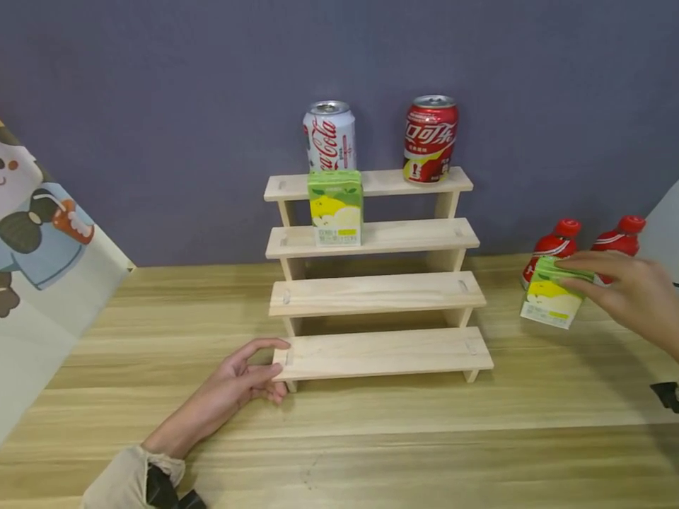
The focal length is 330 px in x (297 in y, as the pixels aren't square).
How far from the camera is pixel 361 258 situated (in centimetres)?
64.3

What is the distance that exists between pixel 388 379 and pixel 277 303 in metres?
0.197

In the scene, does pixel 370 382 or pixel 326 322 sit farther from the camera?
pixel 326 322

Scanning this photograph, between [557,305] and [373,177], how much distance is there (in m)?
0.326

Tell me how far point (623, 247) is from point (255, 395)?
0.610 metres

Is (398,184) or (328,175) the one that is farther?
(398,184)

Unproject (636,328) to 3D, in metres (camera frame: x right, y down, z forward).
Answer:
(0.304, 0.084, 0.327)

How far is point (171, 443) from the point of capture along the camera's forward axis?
1.224 feet

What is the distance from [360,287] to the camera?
471 millimetres

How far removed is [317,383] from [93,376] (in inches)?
13.21

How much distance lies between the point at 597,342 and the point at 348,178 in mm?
461

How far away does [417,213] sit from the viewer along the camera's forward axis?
1.865ft

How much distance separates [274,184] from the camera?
48.7 cm

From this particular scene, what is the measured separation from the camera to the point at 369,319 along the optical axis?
1.839 ft

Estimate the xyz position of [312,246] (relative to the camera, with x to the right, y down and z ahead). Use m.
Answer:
(-0.038, -0.013, 0.466)

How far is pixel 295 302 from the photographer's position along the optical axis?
1.488 feet

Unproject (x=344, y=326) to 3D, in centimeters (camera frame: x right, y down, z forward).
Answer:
(0.8, 13.4, 55.3)

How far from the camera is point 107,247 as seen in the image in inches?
25.36

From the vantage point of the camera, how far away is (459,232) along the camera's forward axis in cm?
46.7

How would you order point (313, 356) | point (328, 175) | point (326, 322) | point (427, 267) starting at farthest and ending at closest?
point (427, 267) → point (326, 322) → point (313, 356) → point (328, 175)

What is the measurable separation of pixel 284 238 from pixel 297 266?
194mm

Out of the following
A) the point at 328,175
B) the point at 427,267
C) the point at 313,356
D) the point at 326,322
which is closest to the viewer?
the point at 328,175

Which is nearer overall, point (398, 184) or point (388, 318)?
point (398, 184)
